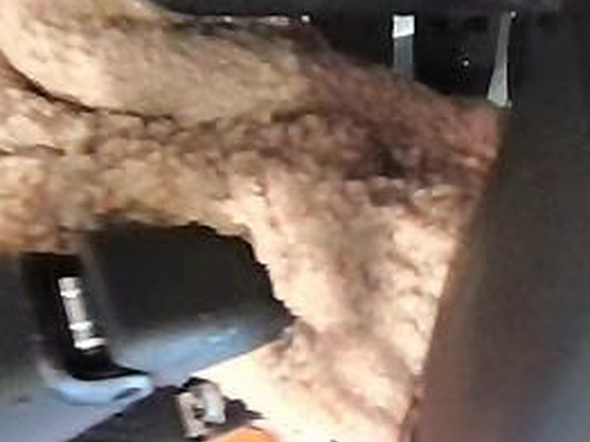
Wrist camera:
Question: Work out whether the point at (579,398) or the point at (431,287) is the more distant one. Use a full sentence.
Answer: Comparing the point at (431,287) and the point at (579,398), the more distant object is the point at (431,287).

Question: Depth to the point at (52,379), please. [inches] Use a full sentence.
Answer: The point at (52,379) lies at roughly 3.9 in from the camera.

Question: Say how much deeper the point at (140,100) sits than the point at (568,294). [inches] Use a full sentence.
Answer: Measured from the camera, the point at (140,100) sits behind the point at (568,294) by 1.8 in.

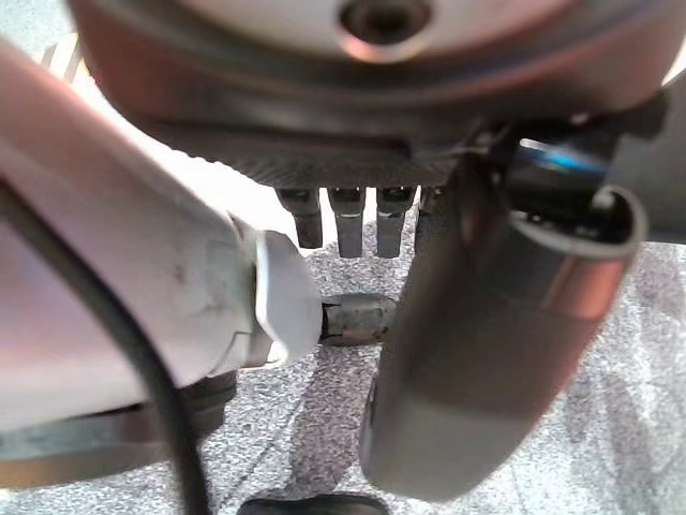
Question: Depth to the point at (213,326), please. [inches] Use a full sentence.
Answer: The point at (213,326) lies at roughly 3.8 in from the camera.

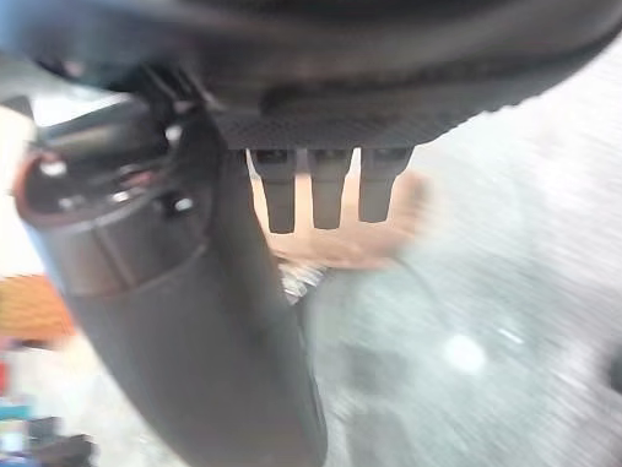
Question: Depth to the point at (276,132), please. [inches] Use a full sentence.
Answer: The point at (276,132) lies at roughly 2.6 in from the camera.

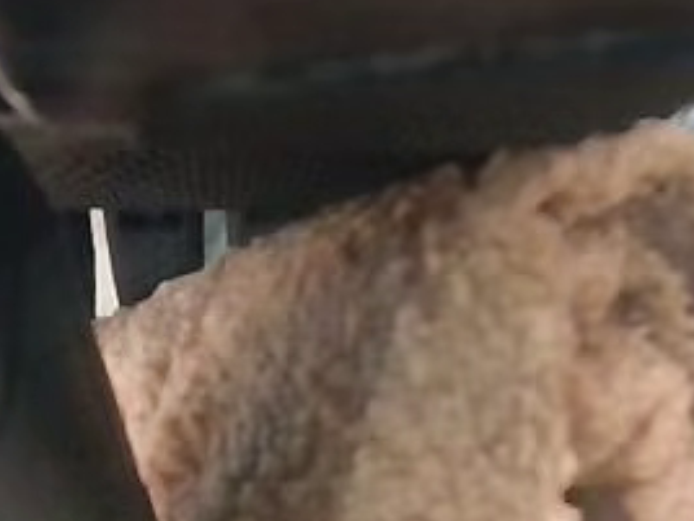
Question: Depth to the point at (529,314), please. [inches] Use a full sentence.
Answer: The point at (529,314) lies at roughly 2.8 in from the camera.

